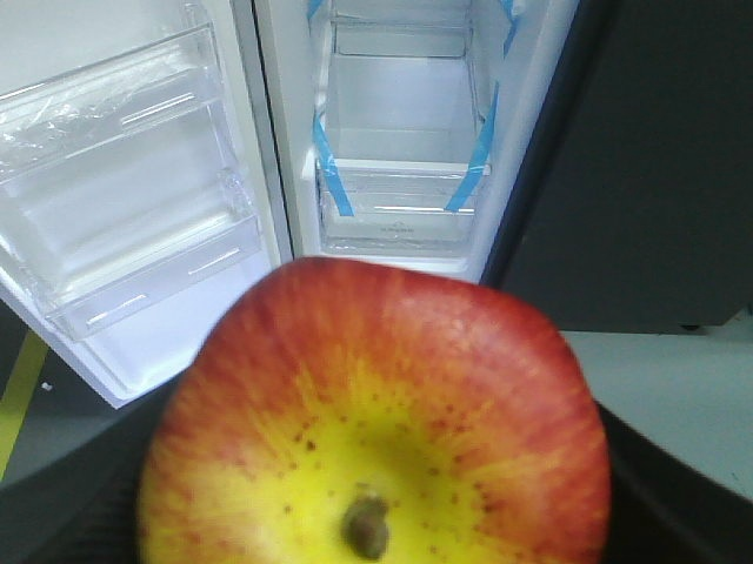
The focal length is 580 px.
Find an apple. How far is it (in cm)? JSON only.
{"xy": [377, 413], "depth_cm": 8.3}
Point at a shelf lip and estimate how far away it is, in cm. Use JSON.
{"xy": [401, 166], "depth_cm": 96.7}
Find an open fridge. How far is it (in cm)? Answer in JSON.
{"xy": [401, 106], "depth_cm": 125.1}
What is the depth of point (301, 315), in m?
0.09
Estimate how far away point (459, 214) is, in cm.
107.0
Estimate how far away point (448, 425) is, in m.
0.08
